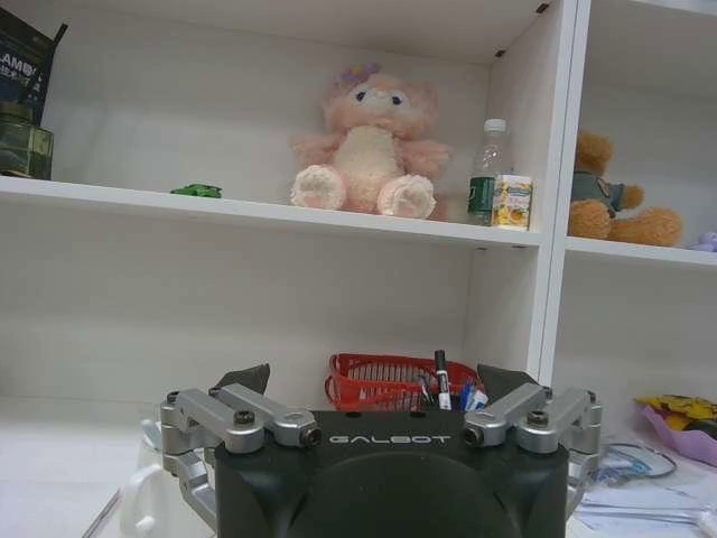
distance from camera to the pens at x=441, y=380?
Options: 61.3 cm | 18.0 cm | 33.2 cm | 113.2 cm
61.3 cm
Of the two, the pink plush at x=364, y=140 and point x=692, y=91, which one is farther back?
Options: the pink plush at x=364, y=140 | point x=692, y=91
point x=692, y=91
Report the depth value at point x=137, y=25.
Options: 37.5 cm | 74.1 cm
74.1 cm
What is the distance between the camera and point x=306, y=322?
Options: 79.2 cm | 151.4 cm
79.2 cm
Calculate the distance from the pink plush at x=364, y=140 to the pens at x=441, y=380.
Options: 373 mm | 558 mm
373 mm
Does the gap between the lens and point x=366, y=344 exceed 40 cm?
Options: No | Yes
Yes
